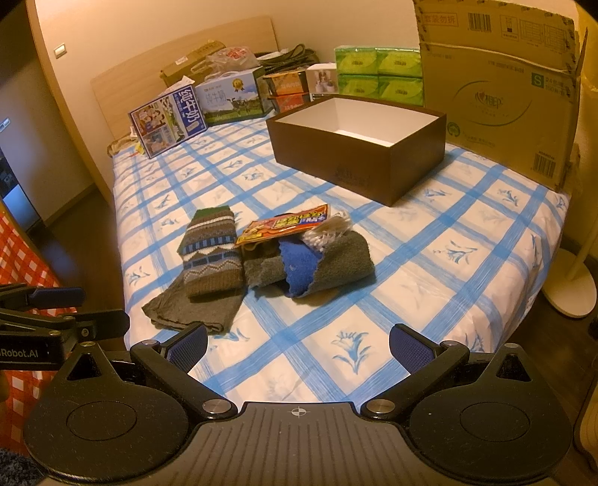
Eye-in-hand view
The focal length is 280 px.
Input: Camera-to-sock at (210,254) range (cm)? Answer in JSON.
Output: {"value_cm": 41.0}
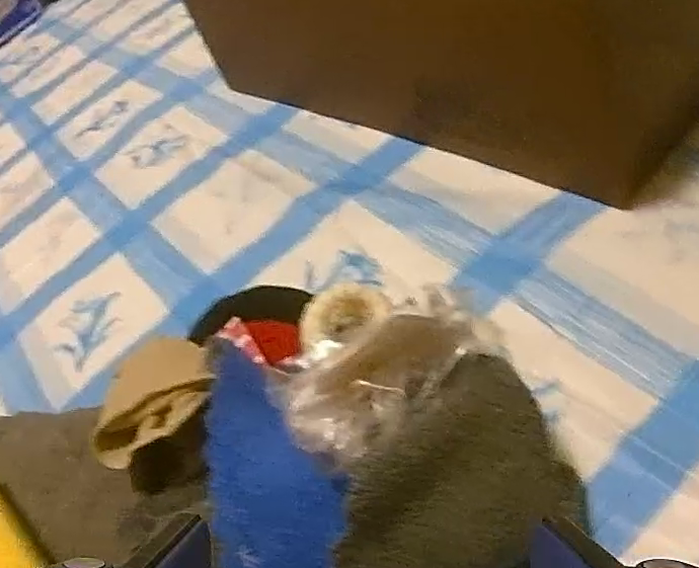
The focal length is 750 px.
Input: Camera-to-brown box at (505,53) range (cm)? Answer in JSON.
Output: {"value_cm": 32.4}
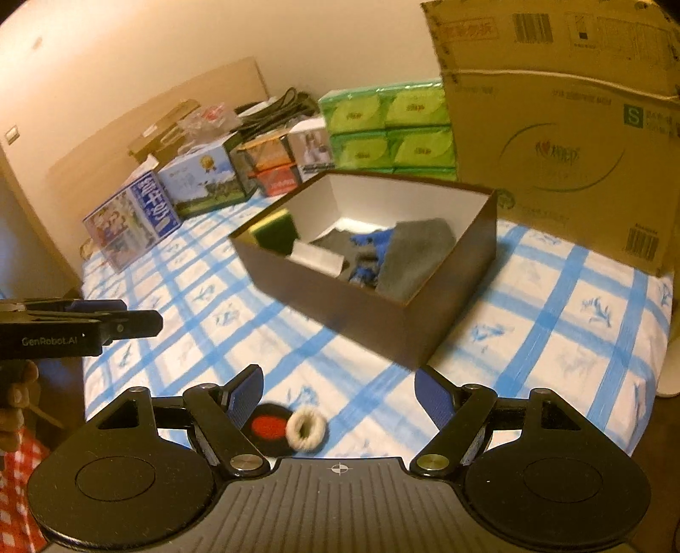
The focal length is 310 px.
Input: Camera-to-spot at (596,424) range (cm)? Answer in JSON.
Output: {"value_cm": 22.9}
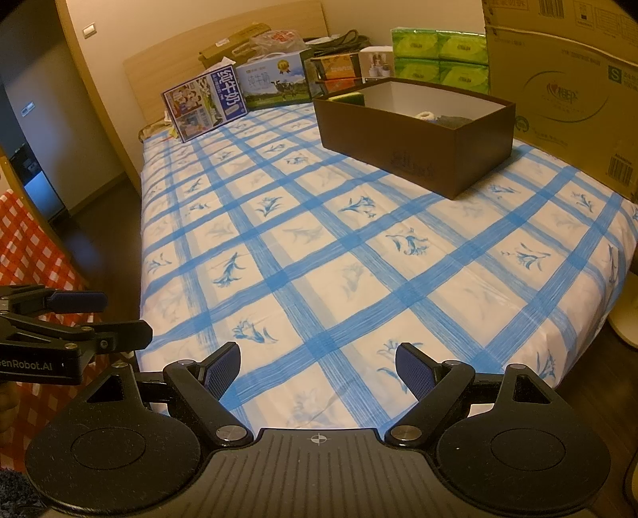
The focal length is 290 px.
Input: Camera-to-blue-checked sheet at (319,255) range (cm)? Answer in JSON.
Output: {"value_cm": 39.1}
